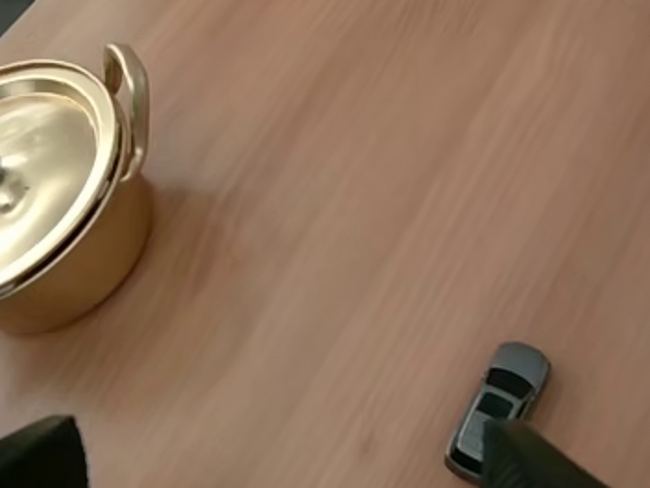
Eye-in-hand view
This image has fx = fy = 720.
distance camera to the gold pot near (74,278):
15.4in
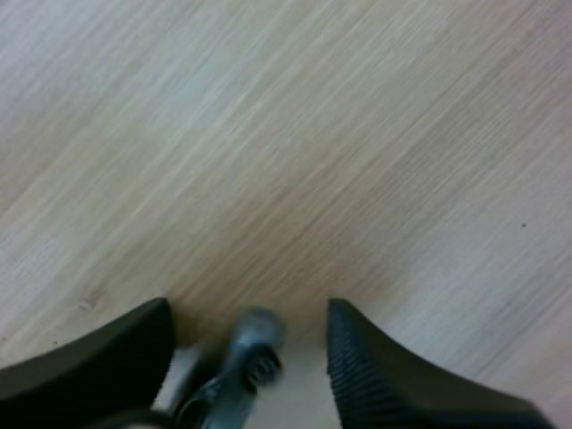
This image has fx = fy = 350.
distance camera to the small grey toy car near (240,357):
4.6in
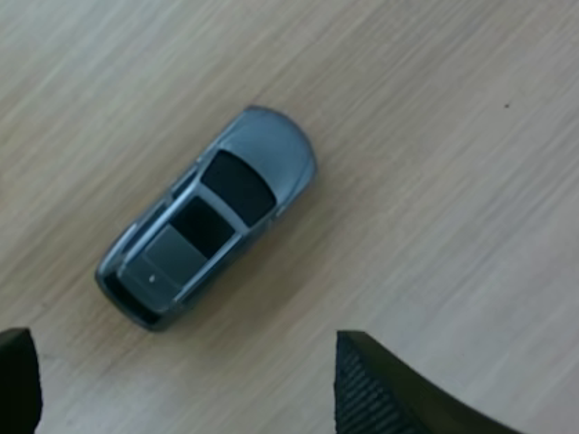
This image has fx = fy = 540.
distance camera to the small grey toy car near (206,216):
5.1in
